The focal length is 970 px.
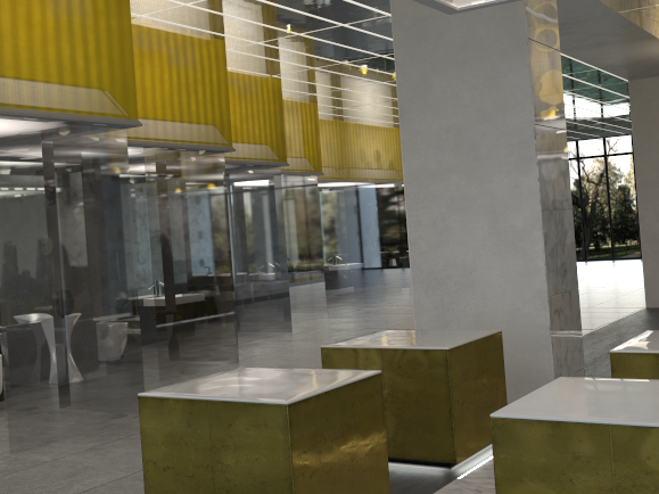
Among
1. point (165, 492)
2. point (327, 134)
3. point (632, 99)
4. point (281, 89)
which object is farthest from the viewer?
point (327, 134)

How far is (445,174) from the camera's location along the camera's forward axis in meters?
12.5

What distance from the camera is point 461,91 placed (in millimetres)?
12397

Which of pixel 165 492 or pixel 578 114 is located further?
pixel 578 114

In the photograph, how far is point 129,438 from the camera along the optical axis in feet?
36.9

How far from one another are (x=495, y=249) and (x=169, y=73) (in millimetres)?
6651

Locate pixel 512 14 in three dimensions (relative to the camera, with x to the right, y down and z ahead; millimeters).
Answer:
(2073, -2724, 12087)

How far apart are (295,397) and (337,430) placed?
612mm

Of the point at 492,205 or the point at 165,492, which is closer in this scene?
the point at 165,492

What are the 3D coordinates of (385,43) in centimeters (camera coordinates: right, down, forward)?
(105, -401, 1984)

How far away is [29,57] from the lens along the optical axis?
10.9 metres

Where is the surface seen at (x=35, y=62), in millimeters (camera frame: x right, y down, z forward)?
(-3418, -2192, 11026)

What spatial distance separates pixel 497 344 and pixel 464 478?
5.92ft

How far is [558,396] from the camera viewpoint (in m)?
6.61

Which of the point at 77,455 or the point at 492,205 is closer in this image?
the point at 77,455

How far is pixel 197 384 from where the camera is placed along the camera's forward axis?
7.63 metres

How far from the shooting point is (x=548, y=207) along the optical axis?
40.4 feet

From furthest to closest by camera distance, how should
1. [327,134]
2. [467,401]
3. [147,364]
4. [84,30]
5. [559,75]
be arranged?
1. [327,134]
2. [147,364]
3. [559,75]
4. [84,30]
5. [467,401]

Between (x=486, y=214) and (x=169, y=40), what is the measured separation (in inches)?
263

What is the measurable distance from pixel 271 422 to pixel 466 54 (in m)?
6.92

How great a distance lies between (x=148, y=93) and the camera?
51.2ft

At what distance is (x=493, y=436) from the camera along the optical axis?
607cm

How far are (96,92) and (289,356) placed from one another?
7.86 m
